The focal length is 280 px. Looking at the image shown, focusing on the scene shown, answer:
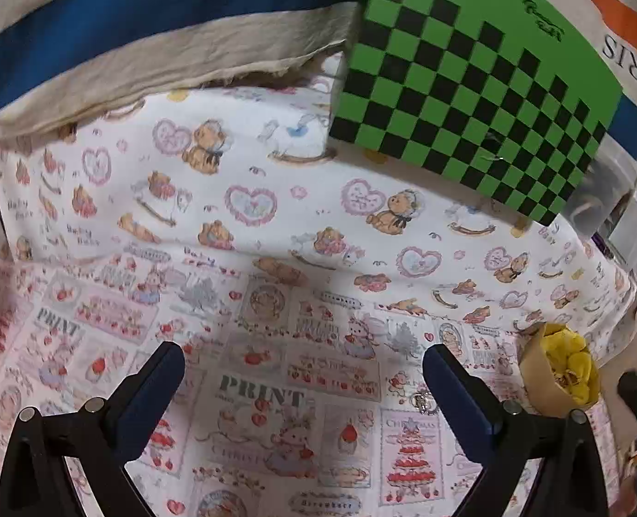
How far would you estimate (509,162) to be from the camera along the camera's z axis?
131 millimetres

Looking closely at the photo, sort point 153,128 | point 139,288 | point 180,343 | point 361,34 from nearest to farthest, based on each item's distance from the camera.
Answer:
point 361,34 → point 153,128 → point 180,343 → point 139,288

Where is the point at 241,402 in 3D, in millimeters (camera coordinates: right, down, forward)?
(-46, 88, 153)

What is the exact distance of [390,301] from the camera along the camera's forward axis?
253 mm

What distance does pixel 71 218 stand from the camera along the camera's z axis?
18.7 centimetres

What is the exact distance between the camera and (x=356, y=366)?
20.0cm

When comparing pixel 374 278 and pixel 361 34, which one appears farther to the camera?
pixel 374 278

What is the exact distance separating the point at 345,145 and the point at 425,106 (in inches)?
2.17

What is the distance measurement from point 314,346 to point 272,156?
13.4cm

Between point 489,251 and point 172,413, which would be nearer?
point 172,413

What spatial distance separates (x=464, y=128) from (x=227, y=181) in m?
0.146

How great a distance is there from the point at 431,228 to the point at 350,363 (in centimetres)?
11.5

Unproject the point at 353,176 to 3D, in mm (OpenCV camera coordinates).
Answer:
(22, -50, 169)

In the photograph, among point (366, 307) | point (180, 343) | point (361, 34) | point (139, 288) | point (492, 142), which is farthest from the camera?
point (366, 307)

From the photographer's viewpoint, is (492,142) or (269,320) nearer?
(492,142)

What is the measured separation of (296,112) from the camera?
15.3 cm

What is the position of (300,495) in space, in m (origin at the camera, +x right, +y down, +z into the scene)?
(-0.008, 0.134, 0.119)

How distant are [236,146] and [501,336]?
1.048 ft

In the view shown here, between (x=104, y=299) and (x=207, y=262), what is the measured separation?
0.314 feet

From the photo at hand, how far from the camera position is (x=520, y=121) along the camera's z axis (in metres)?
0.112

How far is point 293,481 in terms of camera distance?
0.125 metres

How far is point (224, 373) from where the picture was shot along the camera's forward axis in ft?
0.539

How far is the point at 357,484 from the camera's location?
0.433 feet
